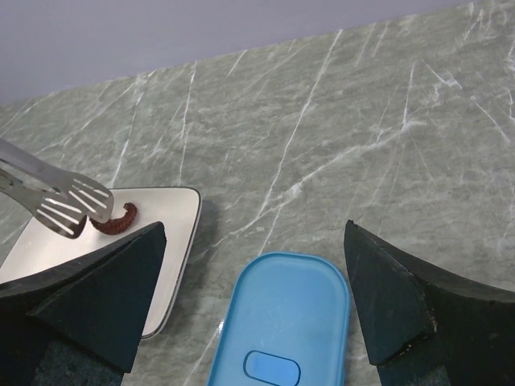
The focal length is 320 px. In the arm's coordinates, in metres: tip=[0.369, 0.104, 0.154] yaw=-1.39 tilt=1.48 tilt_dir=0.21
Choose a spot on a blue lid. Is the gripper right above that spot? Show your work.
Blue lid: at (283, 338)
Spot straight below the gripper: (316, 304)
Error right in the image ≈ -0.029 m
Error up in the image ≈ -0.023 m
Image right, in the arm's axes = (cos(yaw), sin(yaw)) = (cos(-1.39), sin(-1.39)) = (0.180, -0.984)
Image up, in the arm's axes = (-sin(yaw), cos(yaw)) = (0.984, 0.180)
Move = error right · image right + error up · image up = -0.029 · (0.180, -0.984) + (-0.023) · (0.984, 0.180) = (-0.028, 0.024) m
Goal = tip + move = (0.369, 0.104) + (-0.028, 0.024) = (0.341, 0.128) m
Distance to move = √((-0.028)² + 0.024²) = 0.037 m
Lined up (within 0.02 m)? 0.037 ≥ 0.02, so no
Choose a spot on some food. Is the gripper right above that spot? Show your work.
Food: at (117, 225)
Spot straight below the gripper: (316, 304)
Error right in the image ≈ -0.216 m
Error up in the image ≈ 0.102 m
Image right, in the arm's axes = (cos(yaw), sin(yaw)) = (cos(-1.39), sin(-1.39)) = (0.180, -0.984)
Image up, in the arm's axes = (-sin(yaw), cos(yaw)) = (0.984, 0.180)
Move = error right · image right + error up · image up = -0.216 · (0.180, -0.984) + 0.102 · (0.984, 0.180) = (0.061, 0.231) m
Goal = tip + move = (0.369, 0.104) + (0.061, 0.231) = (0.430, 0.335) m
Distance to move = √(0.061² + 0.231²) = 0.239 m
Lined up (within 0.02 m)? 0.239 ≥ 0.02, so no
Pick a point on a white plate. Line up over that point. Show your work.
White plate: at (40, 249)
Spot straight below the gripper: (316, 304)
Error right in the image ≈ -0.337 m
Error up in the image ≈ 0.090 m
Image right, in the arm's axes = (cos(yaw), sin(yaw)) = (cos(-1.39), sin(-1.39)) = (0.180, -0.984)
Image up, in the arm's axes = (-sin(yaw), cos(yaw)) = (0.984, 0.180)
Move = error right · image right + error up · image up = -0.337 · (0.180, -0.984) + 0.090 · (0.984, 0.180) = (0.028, 0.348) m
Goal = tip + move = (0.369, 0.104) + (0.028, 0.348) = (0.397, 0.452) m
Distance to move = √(0.028² + 0.348²) = 0.349 m
Lined up already (within 0.02 m)? 0.349 ≥ 0.02, so no
